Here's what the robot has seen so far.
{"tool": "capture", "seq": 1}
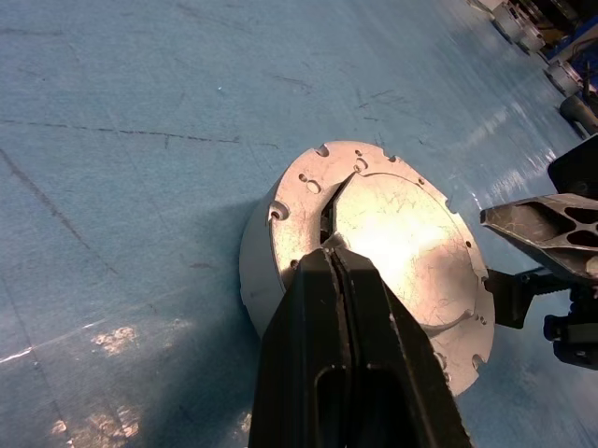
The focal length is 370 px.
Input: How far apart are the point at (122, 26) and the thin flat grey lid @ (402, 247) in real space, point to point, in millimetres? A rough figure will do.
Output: around 150mm
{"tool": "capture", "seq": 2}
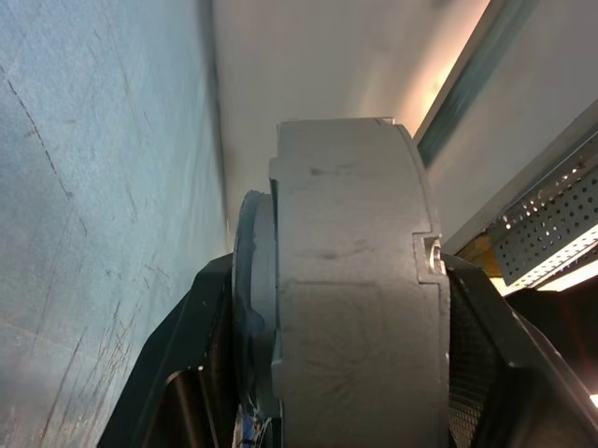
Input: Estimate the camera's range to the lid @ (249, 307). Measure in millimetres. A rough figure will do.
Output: around 71mm
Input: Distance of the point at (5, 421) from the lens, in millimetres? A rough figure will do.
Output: around 111mm
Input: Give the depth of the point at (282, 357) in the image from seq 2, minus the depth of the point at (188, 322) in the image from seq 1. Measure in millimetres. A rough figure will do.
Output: -49mm
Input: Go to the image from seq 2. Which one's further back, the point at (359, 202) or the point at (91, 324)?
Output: the point at (91, 324)
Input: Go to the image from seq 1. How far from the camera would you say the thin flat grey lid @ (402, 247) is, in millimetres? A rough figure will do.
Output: around 119mm
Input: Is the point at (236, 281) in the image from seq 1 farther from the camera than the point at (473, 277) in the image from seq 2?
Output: yes
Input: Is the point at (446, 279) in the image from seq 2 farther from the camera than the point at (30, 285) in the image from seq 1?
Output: no
